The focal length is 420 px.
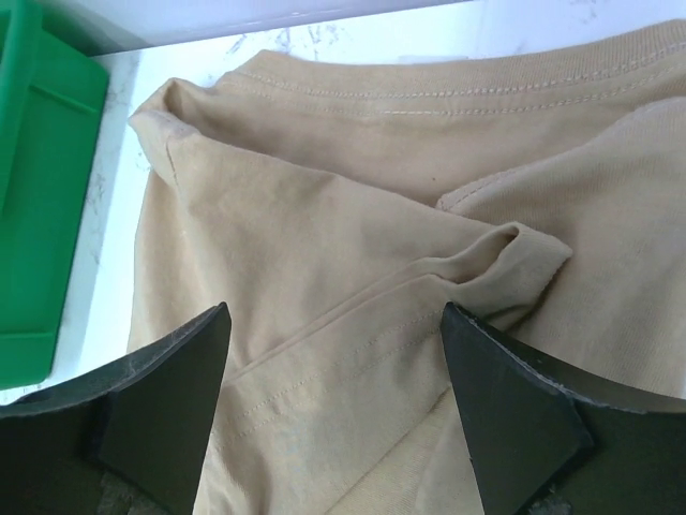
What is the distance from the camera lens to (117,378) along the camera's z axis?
0.085 m

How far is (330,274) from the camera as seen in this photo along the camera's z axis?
0.551 ft

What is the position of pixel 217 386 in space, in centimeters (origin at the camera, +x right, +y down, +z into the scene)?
(-3.9, 4.1, 13.2)

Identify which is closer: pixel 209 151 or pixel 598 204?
pixel 598 204

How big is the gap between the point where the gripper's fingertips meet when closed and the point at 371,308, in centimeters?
1.5

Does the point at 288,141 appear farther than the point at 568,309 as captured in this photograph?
Yes

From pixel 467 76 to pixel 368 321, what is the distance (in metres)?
0.104

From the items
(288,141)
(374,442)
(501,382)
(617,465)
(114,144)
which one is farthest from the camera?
(114,144)

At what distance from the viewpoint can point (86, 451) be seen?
66mm

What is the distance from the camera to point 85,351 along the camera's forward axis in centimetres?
26.1

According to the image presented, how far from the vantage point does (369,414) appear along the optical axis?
0.155 meters

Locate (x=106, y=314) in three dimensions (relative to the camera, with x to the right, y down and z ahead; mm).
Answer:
(-144, 35, 255)

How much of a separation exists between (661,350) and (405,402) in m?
0.080

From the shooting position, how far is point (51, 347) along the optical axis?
27.0 centimetres

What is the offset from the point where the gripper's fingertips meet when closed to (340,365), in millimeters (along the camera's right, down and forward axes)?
(2, 20, 11)

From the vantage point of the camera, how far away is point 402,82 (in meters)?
0.178

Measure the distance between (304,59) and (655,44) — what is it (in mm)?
143

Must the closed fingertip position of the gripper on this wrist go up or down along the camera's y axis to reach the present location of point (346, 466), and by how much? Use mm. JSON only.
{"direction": "down", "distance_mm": 58}

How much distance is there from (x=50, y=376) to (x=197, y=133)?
21.5cm

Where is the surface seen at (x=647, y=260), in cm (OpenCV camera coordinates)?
(9.1, 0.0, 12.2)

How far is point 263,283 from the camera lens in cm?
17.8

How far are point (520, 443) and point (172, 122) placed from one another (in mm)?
174

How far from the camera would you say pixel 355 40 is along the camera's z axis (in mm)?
194

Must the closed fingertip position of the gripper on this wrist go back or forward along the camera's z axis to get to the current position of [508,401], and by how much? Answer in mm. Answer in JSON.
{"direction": "back", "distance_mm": 56}

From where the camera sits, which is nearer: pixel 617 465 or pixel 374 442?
pixel 617 465

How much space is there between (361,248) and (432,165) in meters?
0.044

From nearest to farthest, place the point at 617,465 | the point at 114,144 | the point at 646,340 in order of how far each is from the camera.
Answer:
the point at 617,465 → the point at 646,340 → the point at 114,144
